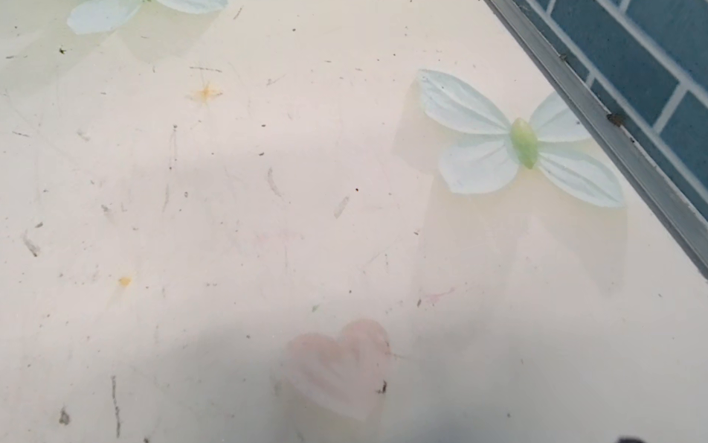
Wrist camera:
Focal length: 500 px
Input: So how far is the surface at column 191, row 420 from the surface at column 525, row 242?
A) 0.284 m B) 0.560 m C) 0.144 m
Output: C)
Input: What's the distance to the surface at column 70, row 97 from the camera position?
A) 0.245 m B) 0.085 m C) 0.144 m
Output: A)
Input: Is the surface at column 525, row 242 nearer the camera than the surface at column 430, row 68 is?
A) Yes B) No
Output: A)
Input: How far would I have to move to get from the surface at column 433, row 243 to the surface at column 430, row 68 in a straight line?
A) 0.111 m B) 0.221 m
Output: A)
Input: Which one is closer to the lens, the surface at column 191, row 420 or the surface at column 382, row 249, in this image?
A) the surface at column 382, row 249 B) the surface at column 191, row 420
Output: B)
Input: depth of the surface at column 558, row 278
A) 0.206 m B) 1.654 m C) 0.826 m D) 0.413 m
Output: A)
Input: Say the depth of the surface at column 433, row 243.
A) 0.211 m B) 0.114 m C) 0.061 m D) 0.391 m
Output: A)
